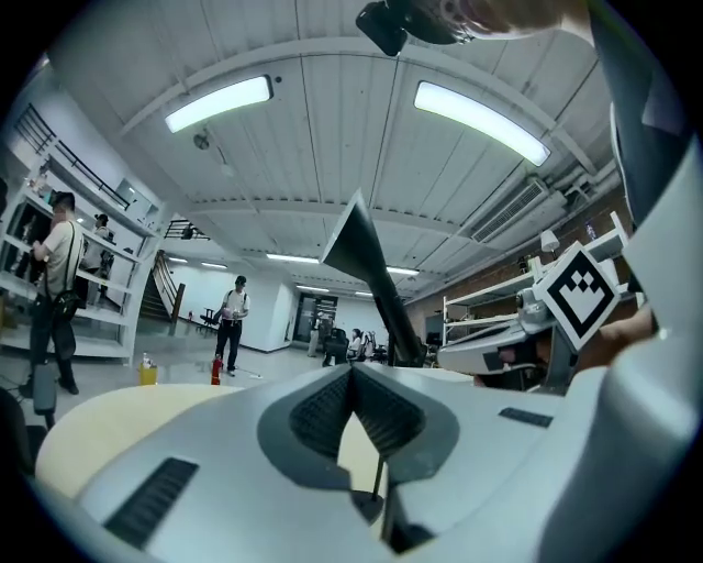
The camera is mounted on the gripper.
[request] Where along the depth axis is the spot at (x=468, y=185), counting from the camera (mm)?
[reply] Roughly 1660 millimeters.
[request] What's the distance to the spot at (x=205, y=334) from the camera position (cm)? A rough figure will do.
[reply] 404 centimeters from the camera.
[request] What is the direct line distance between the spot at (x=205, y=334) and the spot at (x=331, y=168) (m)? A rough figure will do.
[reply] Estimated: 5.64 meters.
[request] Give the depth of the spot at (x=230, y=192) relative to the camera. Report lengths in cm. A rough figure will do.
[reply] Approximately 223 centimeters.
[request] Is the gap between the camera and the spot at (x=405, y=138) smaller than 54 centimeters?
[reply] No
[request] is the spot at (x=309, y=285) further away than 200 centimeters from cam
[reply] Yes
